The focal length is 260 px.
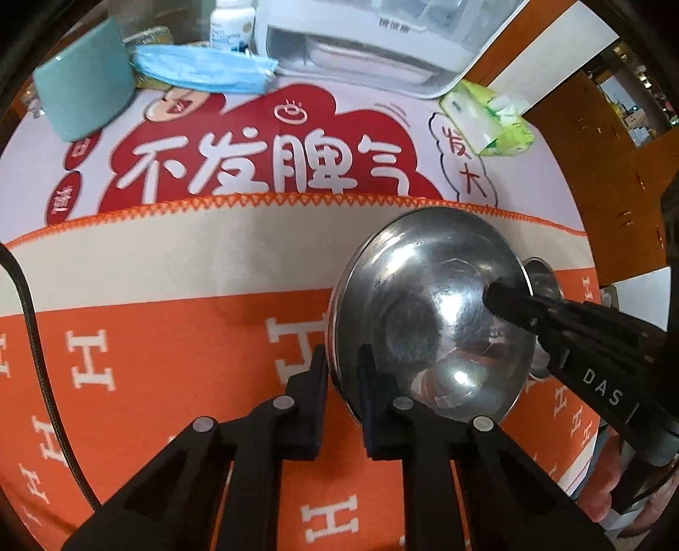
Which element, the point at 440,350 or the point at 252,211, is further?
the point at 252,211

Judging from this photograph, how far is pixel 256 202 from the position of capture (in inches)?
7.27

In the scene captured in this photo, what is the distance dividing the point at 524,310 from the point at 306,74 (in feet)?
1.02

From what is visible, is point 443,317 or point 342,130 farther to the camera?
point 342,130

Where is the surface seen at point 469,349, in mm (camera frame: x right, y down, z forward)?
(79, 38, 139)

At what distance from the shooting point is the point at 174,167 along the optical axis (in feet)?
0.56

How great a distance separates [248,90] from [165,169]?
4.66 inches

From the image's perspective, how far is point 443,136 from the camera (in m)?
0.27

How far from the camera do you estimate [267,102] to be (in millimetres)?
209

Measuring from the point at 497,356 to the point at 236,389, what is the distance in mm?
167

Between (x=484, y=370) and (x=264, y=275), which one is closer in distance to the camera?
(x=484, y=370)

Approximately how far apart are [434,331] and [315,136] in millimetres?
196

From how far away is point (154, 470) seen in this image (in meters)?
0.04

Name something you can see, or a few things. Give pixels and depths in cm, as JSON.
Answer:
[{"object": "wide shiny steel bowl", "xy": [429, 314], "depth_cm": 14.6}]

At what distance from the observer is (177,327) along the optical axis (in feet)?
0.50

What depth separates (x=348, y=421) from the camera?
17.1 centimetres

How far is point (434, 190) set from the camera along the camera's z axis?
239 mm

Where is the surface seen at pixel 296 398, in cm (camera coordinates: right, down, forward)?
(-1.4, 3.7, 8.1)
